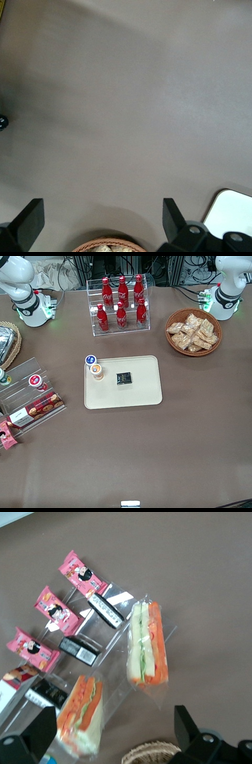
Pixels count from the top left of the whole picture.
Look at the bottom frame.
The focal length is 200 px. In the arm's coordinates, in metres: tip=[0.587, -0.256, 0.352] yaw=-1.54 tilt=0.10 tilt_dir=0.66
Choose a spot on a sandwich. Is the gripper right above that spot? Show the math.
Sandwich: pixel (81, 719)
Going straight down, the gripper lands at: (128, 675)
Offset right in the picture: about -0.067 m
Offset up in the picture: about -0.066 m
Picture right, in the arm's axes = (cos(yaw), sin(yaw)) = (cos(-1.54), sin(-1.54)) = (0.031, -1.000)
Picture up, in the arm's axes = (-sin(yaw), cos(yaw)) = (1.000, 0.031)
Move = offset right * picture right + offset up * picture up = -0.067 * (0.031, -1.000) + (-0.066) * (1.000, 0.031) = (-0.068, 0.065) m
New position = tip + move = (0.587, -0.256) + (-0.068, 0.065) = (0.519, -0.191) m
Distance to move = sqrt((-0.068)^2 + 0.065^2) = 0.094 m
Lined up (within 0.02 m)? 0.094 >= 0.02, so no
